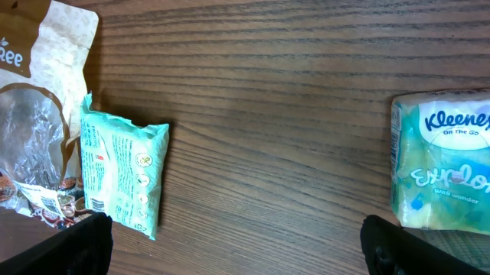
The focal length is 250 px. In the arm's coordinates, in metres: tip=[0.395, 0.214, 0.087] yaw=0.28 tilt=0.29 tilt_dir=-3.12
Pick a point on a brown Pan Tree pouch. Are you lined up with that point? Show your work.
Brown Pan Tree pouch: at (48, 27)
Going straight down, the gripper lands at: (279, 142)
Error right in the image ≈ -0.179 m
Error up in the image ≈ 0.077 m
Image right, in the arm's axes = (cos(yaw), sin(yaw)) = (cos(0.28), sin(0.28)) = (0.961, 0.276)
Image up, in the arm's axes = (-sin(yaw), cos(yaw)) = (-0.276, 0.961)
Move = error right × image right + error up × image up = -0.179 × (0.961, 0.276) + 0.077 × (-0.276, 0.961) = (-0.193, 0.025) m
Target = tip + move = (0.395, 0.214) + (-0.193, 0.025) = (0.202, 0.239) m
Distance to move = √((-0.193)² + 0.025²) = 0.195 m
Lined up (within 0.02 m)? 0.195 ≥ 0.02, so no
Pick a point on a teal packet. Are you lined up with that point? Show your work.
Teal packet: at (123, 147)
Going straight down, the gripper lands at: (279, 142)
Error right in the image ≈ -0.113 m
Error up in the image ≈ -0.008 m
Image right, in the arm's axes = (cos(yaw), sin(yaw)) = (cos(0.28), sin(0.28)) = (0.961, 0.276)
Image up, in the arm's axes = (-sin(yaw), cos(yaw)) = (-0.276, 0.961)
Move = error right × image right + error up × image up = -0.113 × (0.961, 0.276) + (-0.008) × (-0.276, 0.961) = (-0.106, -0.039) m
Target = tip + move = (0.395, 0.214) + (-0.106, -0.039) = (0.289, 0.175) m
Distance to move = √((-0.106)² + (-0.039)²) = 0.113 m
Lined up (within 0.02 m)? 0.113 ≥ 0.02, so no
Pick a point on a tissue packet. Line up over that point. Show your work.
Tissue packet: at (439, 118)
Going straight down, the gripper lands at: (279, 142)
Error right in the image ≈ 0.082 m
Error up in the image ≈ 0.032 m
Image right, in the arm's axes = (cos(yaw), sin(yaw)) = (cos(0.28), sin(0.28)) = (0.961, 0.276)
Image up, in the arm's axes = (-sin(yaw), cos(yaw)) = (-0.276, 0.961)
Move = error right × image right + error up × image up = 0.082 × (0.961, 0.276) + 0.032 × (-0.276, 0.961) = (0.070, 0.053) m
Target = tip + move = (0.395, 0.214) + (0.070, 0.053) = (0.465, 0.267) m
Distance to move = √(0.070² + 0.053²) = 0.088 m
Lined up already (within 0.02 m)? 0.088 ≥ 0.02, so no
